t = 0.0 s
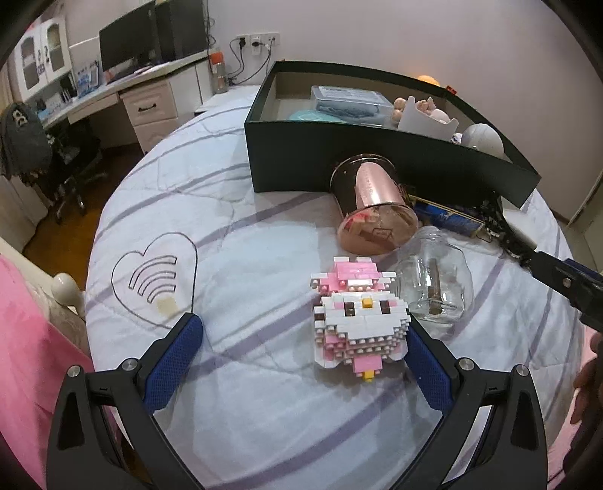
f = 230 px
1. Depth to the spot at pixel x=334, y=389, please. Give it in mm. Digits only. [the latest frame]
89
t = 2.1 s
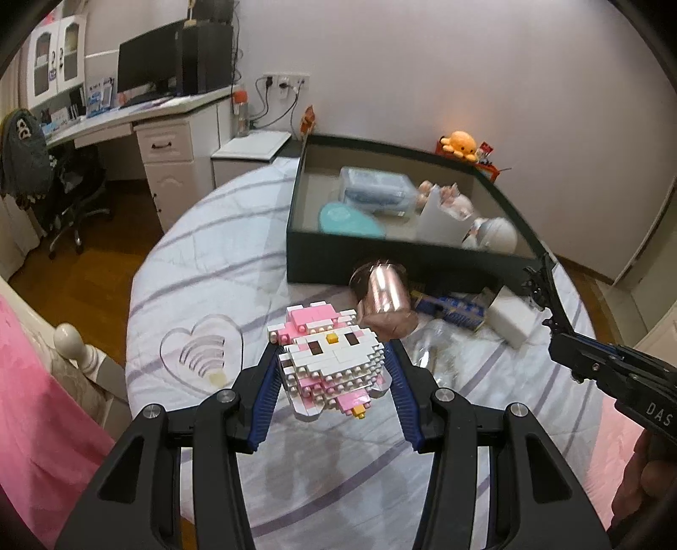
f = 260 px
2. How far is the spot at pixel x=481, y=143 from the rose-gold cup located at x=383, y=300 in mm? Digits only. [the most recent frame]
1512
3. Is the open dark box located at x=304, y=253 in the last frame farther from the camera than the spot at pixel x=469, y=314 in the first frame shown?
Yep
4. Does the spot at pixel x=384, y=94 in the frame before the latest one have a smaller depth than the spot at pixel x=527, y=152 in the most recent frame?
Yep
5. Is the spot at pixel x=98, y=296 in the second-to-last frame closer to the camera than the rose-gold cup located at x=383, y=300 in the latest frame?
Yep
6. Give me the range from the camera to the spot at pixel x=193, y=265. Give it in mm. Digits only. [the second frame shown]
209
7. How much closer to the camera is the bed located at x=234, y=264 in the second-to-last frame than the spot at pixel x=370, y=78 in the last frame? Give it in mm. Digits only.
891
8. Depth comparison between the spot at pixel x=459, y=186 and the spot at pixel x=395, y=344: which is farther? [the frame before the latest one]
spot at pixel x=459, y=186
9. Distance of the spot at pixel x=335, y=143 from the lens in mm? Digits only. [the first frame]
129
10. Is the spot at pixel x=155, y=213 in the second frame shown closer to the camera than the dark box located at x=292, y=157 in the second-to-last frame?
Nope
